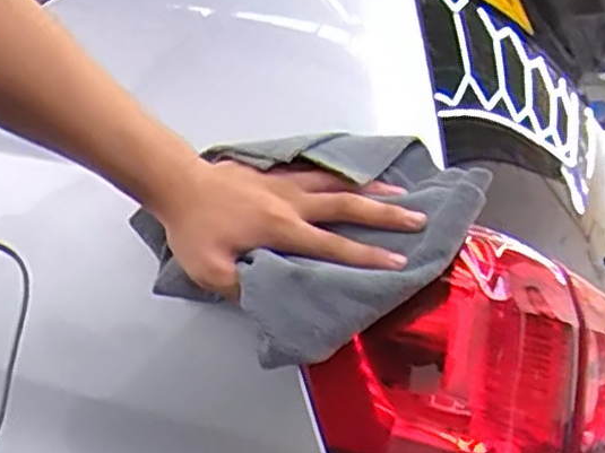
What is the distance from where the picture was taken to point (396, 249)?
484 mm

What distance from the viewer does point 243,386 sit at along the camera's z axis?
19.78 inches

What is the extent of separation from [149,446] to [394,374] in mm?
186

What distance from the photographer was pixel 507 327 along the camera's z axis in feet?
1.578

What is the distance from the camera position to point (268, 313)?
44.4cm

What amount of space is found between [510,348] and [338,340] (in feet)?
0.405

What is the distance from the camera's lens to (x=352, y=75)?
1407mm

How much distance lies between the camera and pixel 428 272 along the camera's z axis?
0.464 m

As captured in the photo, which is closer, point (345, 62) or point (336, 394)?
point (336, 394)

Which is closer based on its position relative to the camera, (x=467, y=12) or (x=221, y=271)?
(x=221, y=271)

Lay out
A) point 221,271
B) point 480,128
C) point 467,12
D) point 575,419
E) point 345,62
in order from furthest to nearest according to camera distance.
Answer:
point 345,62
point 480,128
point 467,12
point 575,419
point 221,271

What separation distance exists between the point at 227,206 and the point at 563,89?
54.1 cm

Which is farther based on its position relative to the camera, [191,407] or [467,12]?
[467,12]

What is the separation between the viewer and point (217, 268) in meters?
0.472

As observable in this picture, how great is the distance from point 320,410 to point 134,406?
14.8 cm

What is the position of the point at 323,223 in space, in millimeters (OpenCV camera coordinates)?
(15, -2, 500)

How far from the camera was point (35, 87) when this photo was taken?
0.457 meters

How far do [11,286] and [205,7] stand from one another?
53.37 inches

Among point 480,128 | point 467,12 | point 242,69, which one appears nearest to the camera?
point 467,12

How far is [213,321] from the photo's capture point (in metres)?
0.526

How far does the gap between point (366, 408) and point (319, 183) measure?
0.511ft

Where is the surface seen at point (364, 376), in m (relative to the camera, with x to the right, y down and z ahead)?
(0.041, 0.100, 0.481)

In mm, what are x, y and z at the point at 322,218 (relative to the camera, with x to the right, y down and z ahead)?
(14, -5, 500)
